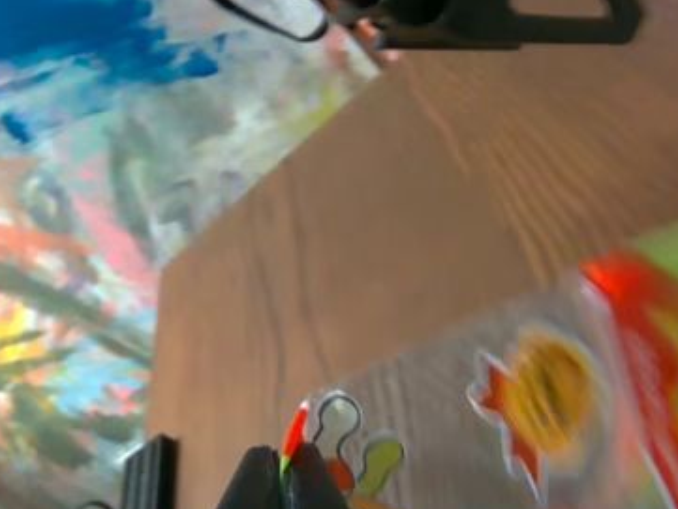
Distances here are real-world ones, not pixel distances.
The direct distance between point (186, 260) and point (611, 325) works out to 63 centimeters.
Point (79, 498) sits 171 centimeters from the camera.
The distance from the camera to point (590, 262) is 42 centimeters.
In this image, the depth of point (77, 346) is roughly 136 centimeters.
